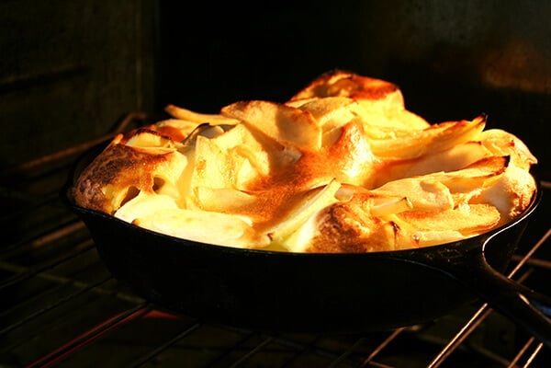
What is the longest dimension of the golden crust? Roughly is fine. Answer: 26 cm
